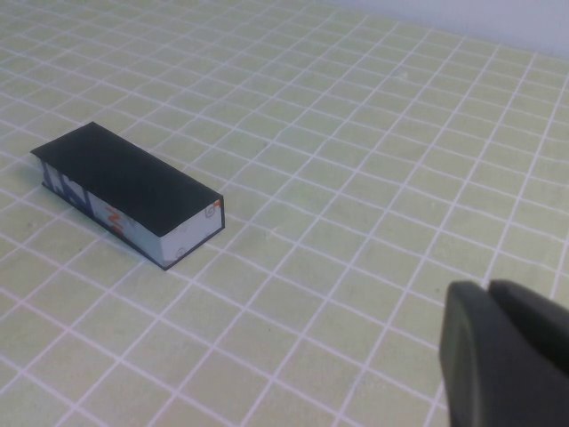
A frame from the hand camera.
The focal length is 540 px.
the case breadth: 7.5cm
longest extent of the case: 16.8cm
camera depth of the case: 45.3cm
